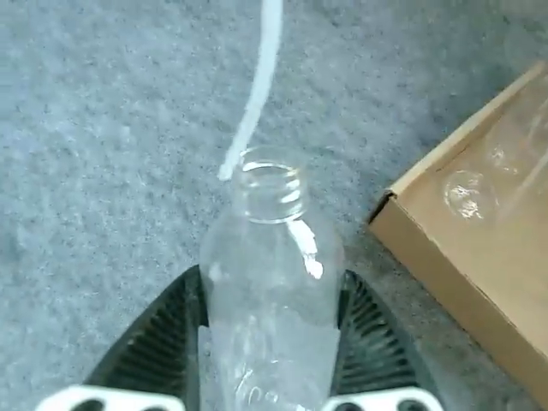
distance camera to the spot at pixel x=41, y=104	23.3 cm
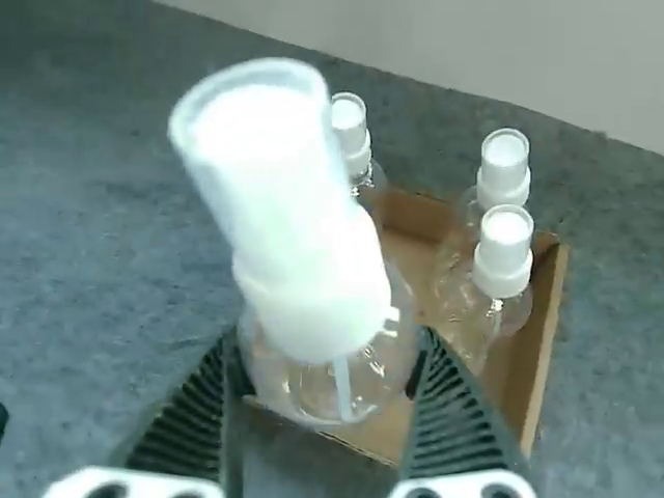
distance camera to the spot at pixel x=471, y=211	23.7 cm
